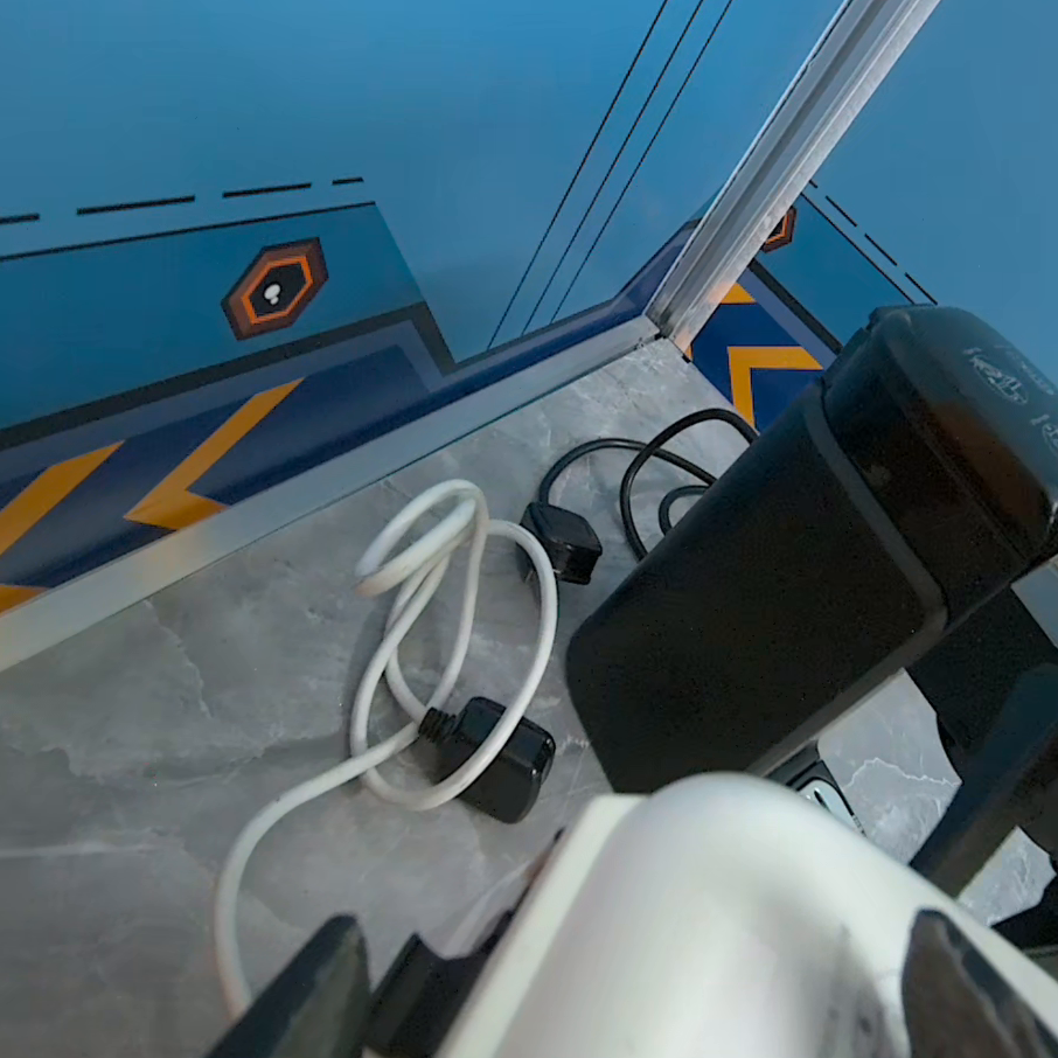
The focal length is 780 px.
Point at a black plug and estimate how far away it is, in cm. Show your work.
Location: (561, 527)
Edges: (541, 500), (590, 577)
Apparent size = √((590 - 541)² + (577 - 500)²) = 91 px
Real size ≈ 4.7 cm
Distance = focal length · real size / apparent size = 780 · 4.7 / 91 = 40.3 cm
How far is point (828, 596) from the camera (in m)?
0.295
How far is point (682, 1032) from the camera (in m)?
0.088
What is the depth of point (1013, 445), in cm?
25.7
